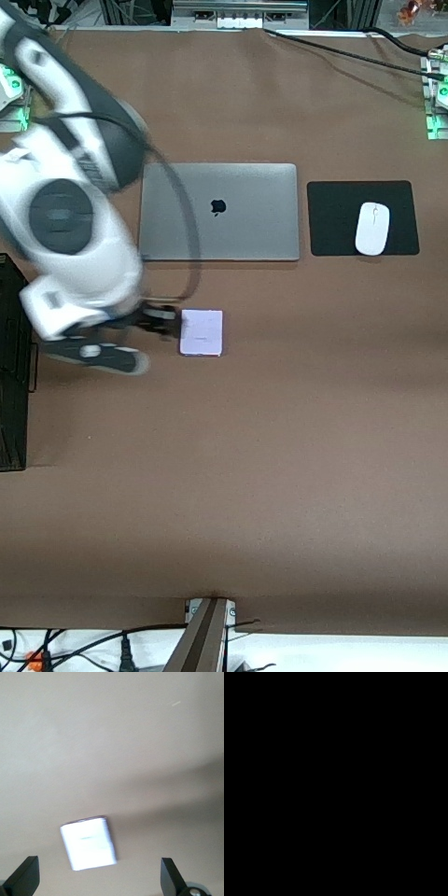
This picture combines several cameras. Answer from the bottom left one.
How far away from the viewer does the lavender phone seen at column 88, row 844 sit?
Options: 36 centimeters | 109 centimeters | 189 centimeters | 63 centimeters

36 centimeters

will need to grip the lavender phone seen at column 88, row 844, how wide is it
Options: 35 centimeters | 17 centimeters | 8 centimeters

8 centimeters

